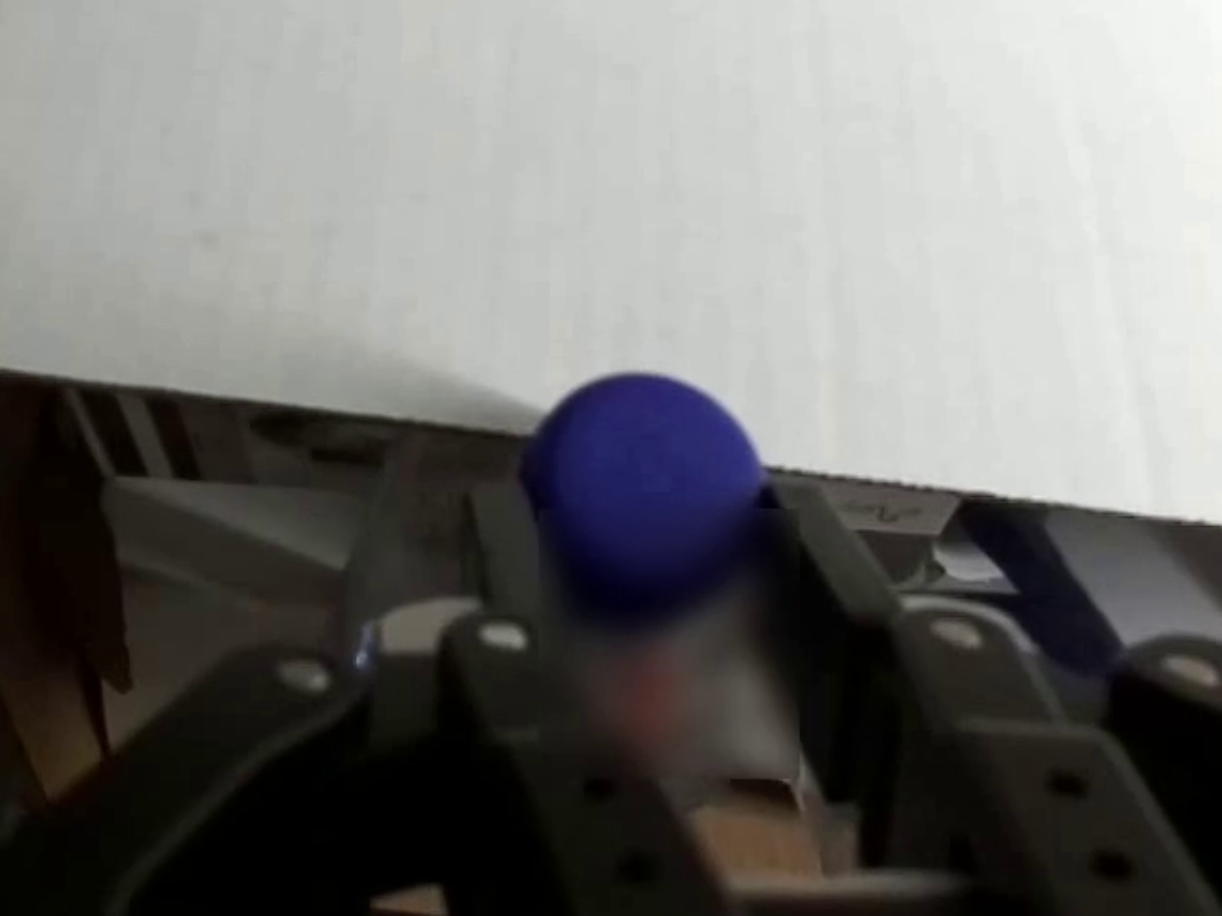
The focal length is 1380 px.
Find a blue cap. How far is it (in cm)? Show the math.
Pixel: (646, 477)
Edges: (600, 379), (694, 602)
Apparent size = sqrt((694 - 600)^2 + (602 - 379)^2) = 242 px
True size ≈ 2.9 cm
Distance from the camera = focal length * true size / apparent size = 1380 * 2.9 / 242 = 16.5 cm
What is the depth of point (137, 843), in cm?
9.8
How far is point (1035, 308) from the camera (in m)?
0.210
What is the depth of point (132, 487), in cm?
29.0
